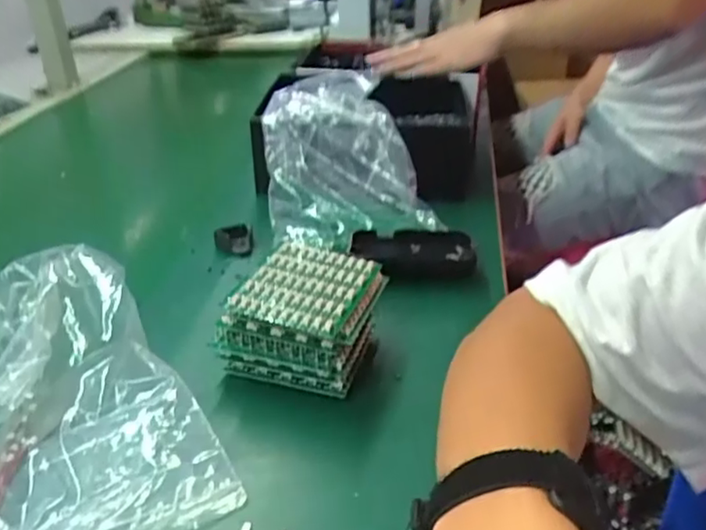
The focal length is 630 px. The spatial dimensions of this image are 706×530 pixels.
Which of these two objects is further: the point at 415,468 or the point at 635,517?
the point at 635,517

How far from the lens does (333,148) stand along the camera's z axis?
2.142ft

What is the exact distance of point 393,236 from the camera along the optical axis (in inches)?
23.24

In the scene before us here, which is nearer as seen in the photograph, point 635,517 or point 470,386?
point 470,386

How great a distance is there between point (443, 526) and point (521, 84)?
1.837 m

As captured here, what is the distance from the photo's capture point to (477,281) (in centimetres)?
53.8

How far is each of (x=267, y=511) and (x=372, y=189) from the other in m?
0.353

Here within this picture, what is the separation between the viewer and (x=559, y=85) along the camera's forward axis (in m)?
2.122

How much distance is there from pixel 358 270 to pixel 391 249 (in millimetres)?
135

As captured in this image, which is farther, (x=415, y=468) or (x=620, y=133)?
(x=620, y=133)

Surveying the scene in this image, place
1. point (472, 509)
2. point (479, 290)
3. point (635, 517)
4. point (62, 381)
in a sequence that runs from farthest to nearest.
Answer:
point (635, 517) > point (479, 290) > point (62, 381) > point (472, 509)

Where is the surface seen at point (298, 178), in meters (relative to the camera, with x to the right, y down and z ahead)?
(-0.055, -0.088, 0.637)

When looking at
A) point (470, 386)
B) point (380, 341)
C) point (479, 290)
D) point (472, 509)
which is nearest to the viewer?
point (472, 509)

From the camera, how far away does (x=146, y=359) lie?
449mm

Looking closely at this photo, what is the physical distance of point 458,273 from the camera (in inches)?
21.58

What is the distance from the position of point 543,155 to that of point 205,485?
1.072m

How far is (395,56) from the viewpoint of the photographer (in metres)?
0.893

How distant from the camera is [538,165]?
1.196 m

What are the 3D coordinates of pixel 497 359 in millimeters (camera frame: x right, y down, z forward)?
(78, 51, 340)

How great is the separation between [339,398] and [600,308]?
183mm

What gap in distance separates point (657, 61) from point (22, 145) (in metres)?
1.130

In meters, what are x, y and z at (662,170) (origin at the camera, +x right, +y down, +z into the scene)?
(0.562, -0.171, 1.140)

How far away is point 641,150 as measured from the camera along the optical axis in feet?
3.755
